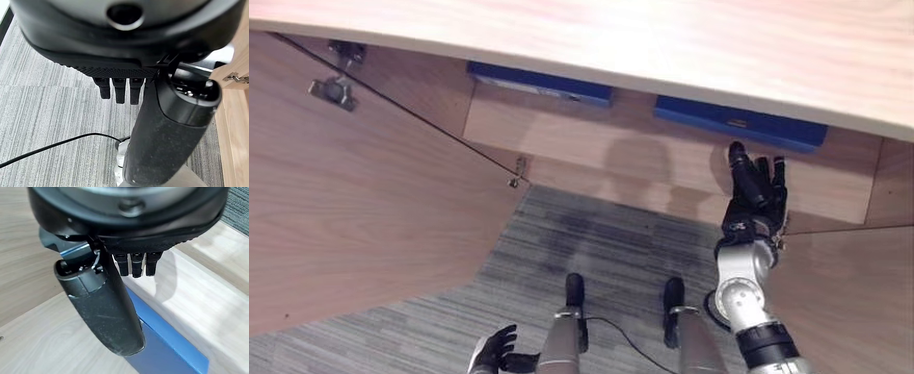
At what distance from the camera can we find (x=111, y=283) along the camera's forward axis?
0.199 ft

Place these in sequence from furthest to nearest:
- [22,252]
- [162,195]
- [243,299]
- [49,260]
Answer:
[49,260] → [22,252] → [243,299] → [162,195]

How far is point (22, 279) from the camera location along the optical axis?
29.0 cm

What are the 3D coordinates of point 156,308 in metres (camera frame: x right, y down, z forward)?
(0.059, 0.045, 0.217)

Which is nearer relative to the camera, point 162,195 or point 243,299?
point 162,195

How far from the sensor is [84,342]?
342 millimetres

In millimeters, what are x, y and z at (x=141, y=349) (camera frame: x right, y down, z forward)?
(13, 49, 89)

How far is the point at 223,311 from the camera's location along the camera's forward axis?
0.15 meters

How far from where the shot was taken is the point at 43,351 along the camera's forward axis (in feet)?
1.06

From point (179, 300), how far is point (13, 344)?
0.44 metres

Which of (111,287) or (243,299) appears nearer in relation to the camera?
(111,287)

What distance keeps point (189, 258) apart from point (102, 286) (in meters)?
0.14

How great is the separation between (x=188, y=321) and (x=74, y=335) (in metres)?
0.31

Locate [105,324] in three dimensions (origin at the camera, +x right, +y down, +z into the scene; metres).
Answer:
(-0.011, 0.024, 0.070)

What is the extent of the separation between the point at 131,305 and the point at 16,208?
0.862 feet

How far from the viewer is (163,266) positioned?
17.0 cm

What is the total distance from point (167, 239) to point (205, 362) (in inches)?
9.45

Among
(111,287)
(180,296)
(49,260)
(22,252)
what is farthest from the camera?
(49,260)

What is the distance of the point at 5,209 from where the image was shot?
186mm

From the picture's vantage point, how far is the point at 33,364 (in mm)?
305

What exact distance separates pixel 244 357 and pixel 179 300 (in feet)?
0.39

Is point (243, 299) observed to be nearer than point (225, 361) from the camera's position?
Yes

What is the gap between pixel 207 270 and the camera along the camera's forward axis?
0.14 m
